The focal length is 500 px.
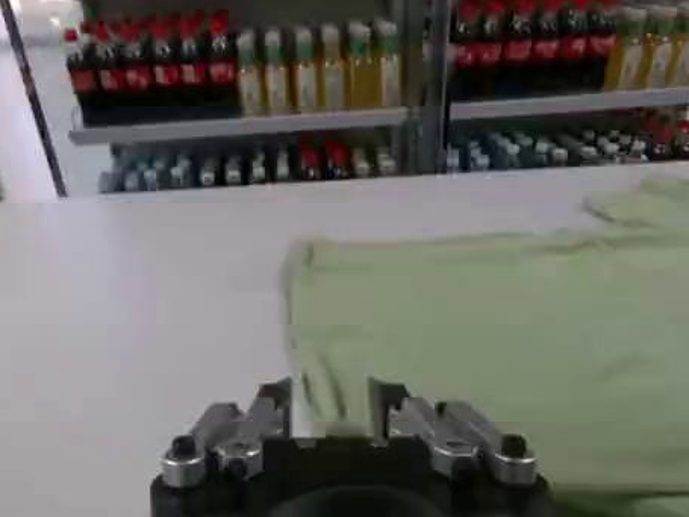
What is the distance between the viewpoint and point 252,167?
1.466 meters

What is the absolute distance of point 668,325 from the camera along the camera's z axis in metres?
0.393

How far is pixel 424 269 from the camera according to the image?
0.474 metres

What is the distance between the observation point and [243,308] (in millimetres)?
423

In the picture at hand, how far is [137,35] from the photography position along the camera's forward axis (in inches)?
48.28

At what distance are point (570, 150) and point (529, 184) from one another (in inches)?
38.38

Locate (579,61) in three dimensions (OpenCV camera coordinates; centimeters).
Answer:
(60.9, -51.4, 136.8)

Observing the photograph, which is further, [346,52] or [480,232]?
[346,52]

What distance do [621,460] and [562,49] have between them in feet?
4.264

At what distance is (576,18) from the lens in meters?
1.320

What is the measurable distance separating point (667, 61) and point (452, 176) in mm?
1064

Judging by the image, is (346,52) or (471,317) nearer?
(471,317)

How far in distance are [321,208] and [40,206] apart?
0.375 meters

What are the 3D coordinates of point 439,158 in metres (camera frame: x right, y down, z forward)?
(0.242, -0.257, 1.321)

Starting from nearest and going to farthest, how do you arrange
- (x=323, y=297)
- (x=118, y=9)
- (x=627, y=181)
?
(x=323, y=297) → (x=627, y=181) → (x=118, y=9)

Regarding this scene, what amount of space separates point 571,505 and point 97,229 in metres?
0.532

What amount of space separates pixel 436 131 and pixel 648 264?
0.869m

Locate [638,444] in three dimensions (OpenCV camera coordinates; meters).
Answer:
(0.168, 0.107, 0.298)

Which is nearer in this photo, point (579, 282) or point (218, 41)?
point (579, 282)

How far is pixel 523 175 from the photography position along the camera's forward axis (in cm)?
67.8

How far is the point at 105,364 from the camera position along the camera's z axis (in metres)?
0.358

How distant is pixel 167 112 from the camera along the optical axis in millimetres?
1285

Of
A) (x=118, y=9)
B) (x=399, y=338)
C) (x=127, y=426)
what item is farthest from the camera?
(x=118, y=9)
